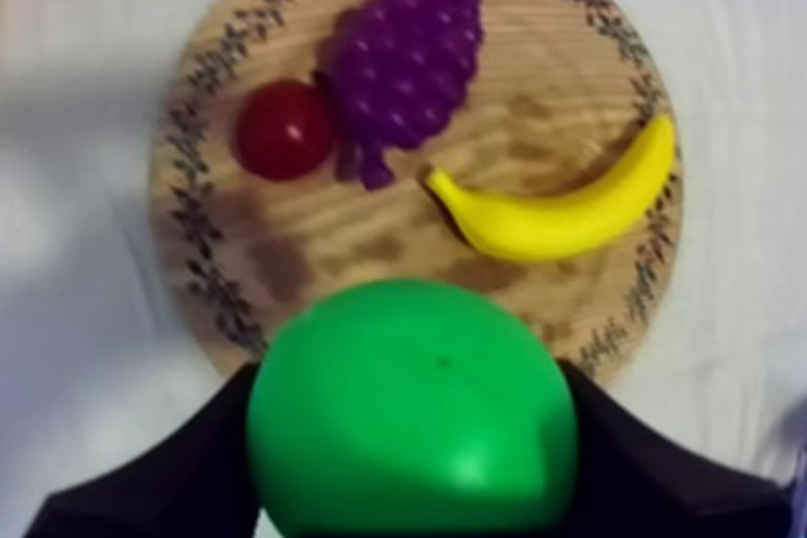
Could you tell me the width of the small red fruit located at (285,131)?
4.9cm
